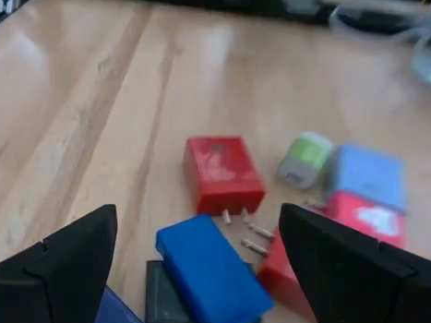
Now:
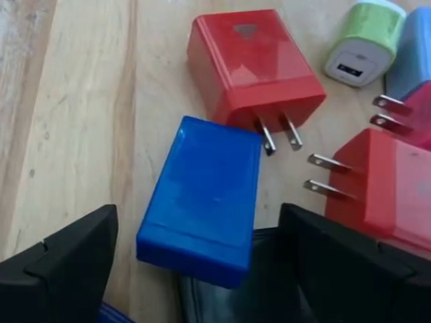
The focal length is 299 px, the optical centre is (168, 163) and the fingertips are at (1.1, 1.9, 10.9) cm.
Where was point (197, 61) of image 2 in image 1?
[188, 163]
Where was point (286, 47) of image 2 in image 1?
[244, 160]
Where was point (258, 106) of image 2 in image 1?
[220, 194]
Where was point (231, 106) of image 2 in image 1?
[203, 193]
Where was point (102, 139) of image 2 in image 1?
[121, 203]
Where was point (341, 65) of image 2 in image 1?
[289, 174]
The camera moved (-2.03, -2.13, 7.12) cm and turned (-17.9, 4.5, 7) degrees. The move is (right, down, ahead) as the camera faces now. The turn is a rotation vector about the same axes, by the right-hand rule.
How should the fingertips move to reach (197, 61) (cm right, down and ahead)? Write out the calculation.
Same point in image 1: (188, 163)
Lens distortion: small
Corrected for the turn = (188, 163) rotated by (17.9, -4.5, -7) degrees = (159, 66)
Shift in x = 159 − 197 = -38 px
Pixels from centre = 159 − 168 = -9 px
Depth = (focal length × move right − pixels from centre × move ahead) / shift = (299 × (-2.03) − (-9) × 7.12) / (-38) = (-606.97 − (-64.08)) / (-38) = -542.89 / (-38) = 14.3 cm
Right of the camera = (x − centre x) × depth / focal length = (197 − 168) × 14.3 / 299 = 1.4 cm
Down from the camera = (y − centre y) × depth / focal length = (61 − 163) × 14.3 / 299 = -4.9 cm
Offset = (right, down, depth) − fingertips = (1.4, -4.9, 14.3) − (1.1, 1.9, 10.9) = (0.3, -6.8, 3.4) cm
Between the fingers? no
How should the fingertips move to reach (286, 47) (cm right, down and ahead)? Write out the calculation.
Same point in image 1: (244, 160)
Lens distortion: small
Corrected for the turn = (244, 160) rotated by (17.9, -4.5, -7) degrees = (216, 56)
Shift in x = 216 − 286 = -70 px
Pixels from centre = 216 − 168 = 48 px
Depth = (focal length × move right − pixels from centre × move ahead) / shift = (299 × (-2.03) − 48 × 7.12) / (-70) = (-606.97 − 341.76) / (-70) = -948.73 / (-70) = 13.6 cm
Right of the camera = (x − centre x) × depth / focal length = (286 − 168) × 13.6 / 299 = 5.4 cm
Down from the camera = (y − centre y) × depth / focal length = (47 − 163) × 13.6 / 299 = -5.3 cm
Offset = (right, down, depth) − fingertips = (5.4, -5.3, 13.6) − (1.1, 1.9, 10.9) = (4.3, -7.2, 2.7) cm
Between the fingers? no
